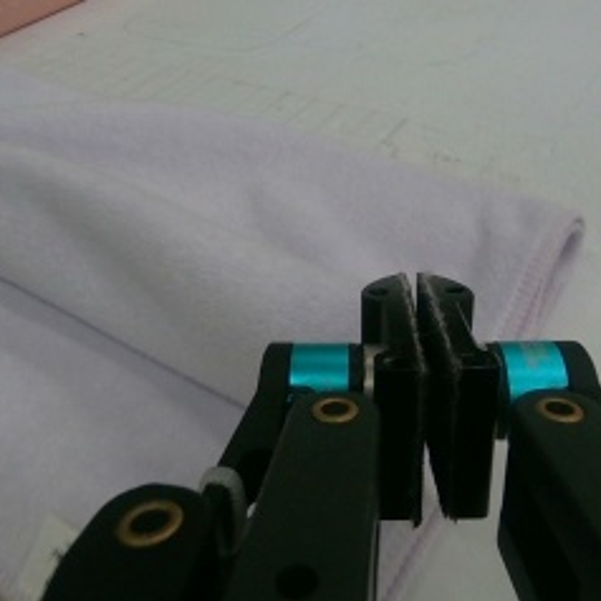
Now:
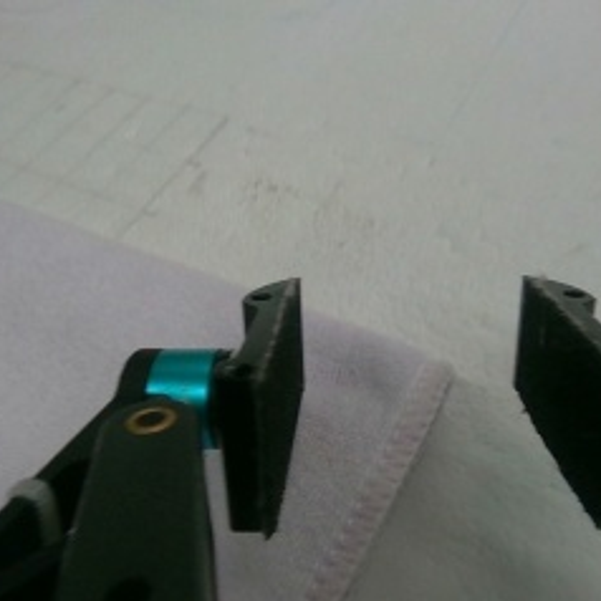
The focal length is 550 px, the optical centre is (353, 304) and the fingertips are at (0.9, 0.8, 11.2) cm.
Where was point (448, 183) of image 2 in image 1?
[565, 161]
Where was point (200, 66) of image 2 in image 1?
[378, 89]
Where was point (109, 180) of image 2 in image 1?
[327, 150]
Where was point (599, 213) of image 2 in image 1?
out of view
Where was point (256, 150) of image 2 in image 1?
[430, 138]
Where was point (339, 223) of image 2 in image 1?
[496, 178]
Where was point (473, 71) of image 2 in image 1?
[574, 100]
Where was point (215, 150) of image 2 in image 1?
[401, 137]
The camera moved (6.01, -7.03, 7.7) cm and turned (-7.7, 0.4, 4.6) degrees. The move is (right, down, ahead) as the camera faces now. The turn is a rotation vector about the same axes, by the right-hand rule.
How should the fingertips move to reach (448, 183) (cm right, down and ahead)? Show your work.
Match in image 1: (565, 161)
Lens distortion: small
Without the rotation = (565, 161) rotated by (7.7, -0.4, -4.6) degrees = (555, 62)
Shift in y = 62 − 183 = -121 px
Pixels from centre = 62 − 304 = -242 px
Depth = (focal length × move down − pixels from centre × move ahead) ÷ shift = (550 × (-7.03) − (-242) × 7.7) ÷ (-121) = (-3866.5 − (-1863.4)) ÷ (-121) = -2003.1 ÷ (-121) = 16.6 cm
Right of the camera = (x − centre x) × depth ÷ focal length = (448 − 353) × 16.6 ÷ 550 = 2.9 cm
Down from the camera = (y − centre y) × depth ÷ focal length = (183 − 304) × 16.6 ÷ 550 = -3.7 cm
From the fingertips = (right, down, depth) − fingertips = (2.9, -3.7, 16.6) − (0.9, 0.8, 11.2) = (2.0, -4.5, 5.4) cm
Between the fingers? no
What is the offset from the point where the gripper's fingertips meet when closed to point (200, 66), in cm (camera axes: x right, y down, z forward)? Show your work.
Match in image 1: (378, 89)
Lens distortion: small
Without the rotation = (378, 89) rotated by (7.7, -0.4, -4.6) degrees = (354, -3)
Shift in x = 354 − 200 = 154 px
Pixels from centre = 354 − 353 = 1 px
Depth = (focal length × move right − pixels from centre × move ahead) ÷ shift = (550 × 6.01 − 1 × 7.7) ÷ 154 = (3305.5 − 7.7) ÷ 154 = 3297.8 ÷ 154 = 21.4 cm
Right of the camera = (x − centre x) × depth ÷ focal length = (200 − 353) × 21.4 ÷ 550 = -6.0 cm
Down from the camera = (y − centre y) × depth ÷ focal length = (66 − 304) × 21.4 ÷ 550 = -9.3 cm
From the fingertips = (right, down, depth) − fingertips = (-6.0, -9.3, 21.4) − (0.9, 0.8, 11.2) = (-6.9, -10.1, 10.2) cm
Between the fingers? no
